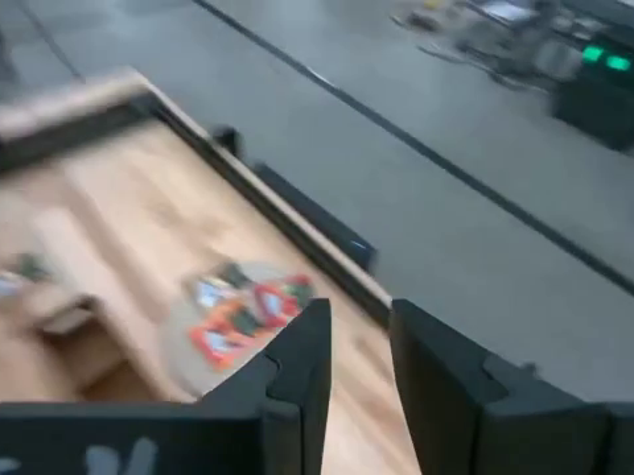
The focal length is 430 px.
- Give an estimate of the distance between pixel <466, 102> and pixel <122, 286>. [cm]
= 246.3
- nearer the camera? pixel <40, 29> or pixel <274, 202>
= pixel <274, 202>
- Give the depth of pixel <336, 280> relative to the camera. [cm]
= 60.1
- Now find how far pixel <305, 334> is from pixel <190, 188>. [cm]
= 65.0
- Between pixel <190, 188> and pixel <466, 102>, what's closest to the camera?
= pixel <190, 188>
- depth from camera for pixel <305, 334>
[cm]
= 8.4
